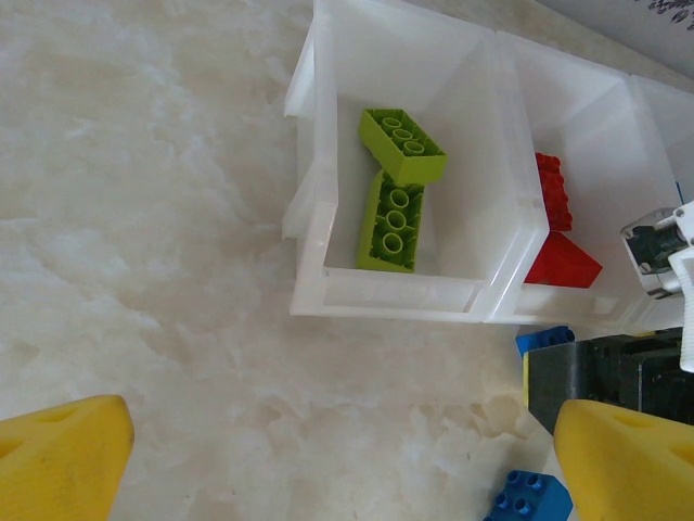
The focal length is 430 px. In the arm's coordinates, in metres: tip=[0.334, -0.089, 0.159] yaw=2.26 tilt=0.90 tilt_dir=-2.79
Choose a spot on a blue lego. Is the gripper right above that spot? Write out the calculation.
Blue lego: pixel (540, 337)
Where the gripper would land: (234, 426)
Offset right in the picture ≈ 0.200 m
Offset up in the picture ≈ 0.058 m
Picture right, in the arm's axes = (cos(yaw), sin(yaw)) = (cos(2.26), sin(2.26)) = (-0.636, 0.772)
Picture up, in the arm's axes = (-sin(yaw), cos(yaw)) = (-0.772, -0.636)
Move = offset right * picture right + offset up * picture up = 0.200 * (-0.636, 0.772) + 0.058 * (-0.772, -0.636) = (-0.172, 0.118) m
New position = tip + move = (0.334, -0.089) + (-0.172, 0.118) = (0.162, 0.029) m
Length of the move = sqrt((-0.172)^2 + 0.118^2) = 0.209 m
Lined up (within 0.02 m)? 0.209 >= 0.02, so no
